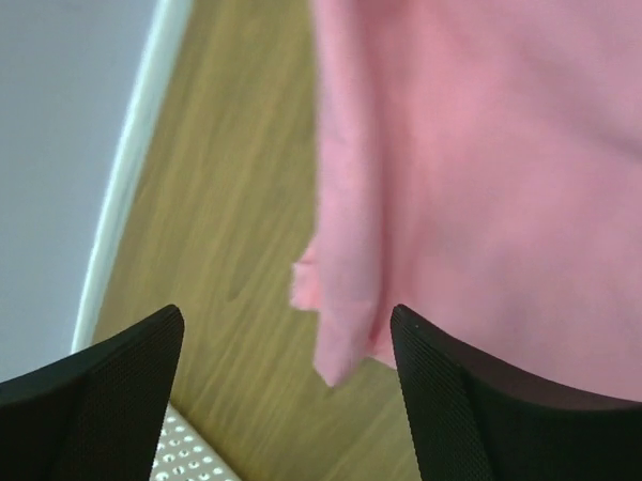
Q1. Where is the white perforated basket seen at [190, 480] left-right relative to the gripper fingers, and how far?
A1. left 6.3 cm

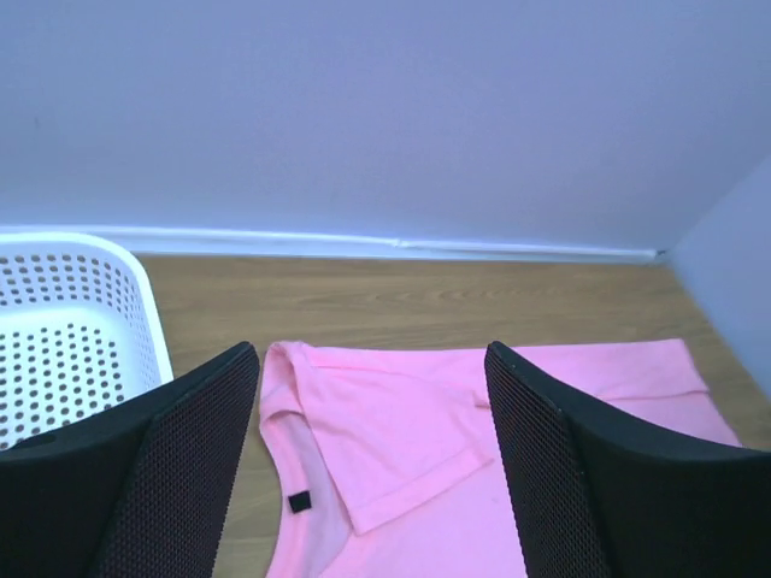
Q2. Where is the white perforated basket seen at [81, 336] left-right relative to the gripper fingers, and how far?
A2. left 28.8 cm

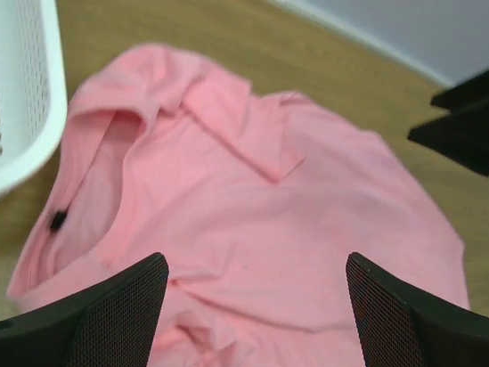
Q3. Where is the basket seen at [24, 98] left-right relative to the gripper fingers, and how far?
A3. left 18.8 cm

